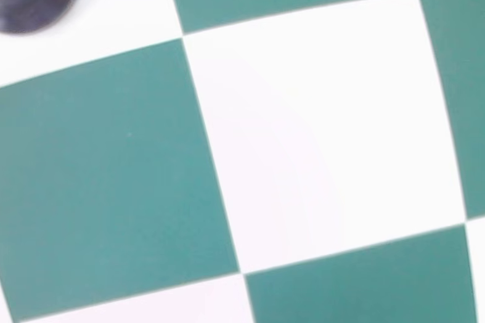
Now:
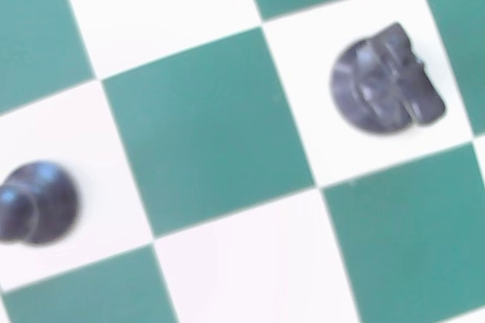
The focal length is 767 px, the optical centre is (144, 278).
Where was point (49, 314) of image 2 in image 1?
[21, 135]
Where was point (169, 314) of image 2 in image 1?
[198, 142]
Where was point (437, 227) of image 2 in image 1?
out of view
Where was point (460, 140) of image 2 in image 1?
out of view
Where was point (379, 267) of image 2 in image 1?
out of view
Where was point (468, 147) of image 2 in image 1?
out of view
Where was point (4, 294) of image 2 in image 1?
out of view
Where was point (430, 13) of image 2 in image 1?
out of view
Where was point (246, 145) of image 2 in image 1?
out of view
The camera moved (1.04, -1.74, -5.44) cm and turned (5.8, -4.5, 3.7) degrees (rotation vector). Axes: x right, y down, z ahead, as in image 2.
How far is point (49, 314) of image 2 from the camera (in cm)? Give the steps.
Match in image 1: (21, 135)
Lens distortion: small
Without the rotation = (21, 135) rotated by (-5.8, 4.5, -3.7) degrees = (77, 221)
Shift in y = 221 - 314 = -93 px
Pixels from centre = 221 - 278 = -57 px
Depth = (focal length × move down - pixels from centre × move ahead) / shift = (767 × (-1.74) - (-57) × (-5.44)) / (-93) = (-1334.58 - 310.08) / (-93) = -1644.66 / (-93) = 17.7 cm
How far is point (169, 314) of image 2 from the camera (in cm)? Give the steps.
Match in image 1: (198, 142)
Lens distortion: small
Without the rotation = (198, 142) rotated by (-5.8, 4.5, -3.7) degrees = (252, 215)
Shift in y = 215 - 314 = -99 px
Pixels from centre = 215 - 278 = -63 px
Depth = (focal length × move down - pixels from centre × move ahead) / shift = (767 × (-1.74) - (-63) × (-5.44)) / (-99) = (-1334.58 - 342.72) / (-99) = -1677.3 / (-99) = 16.9 cm
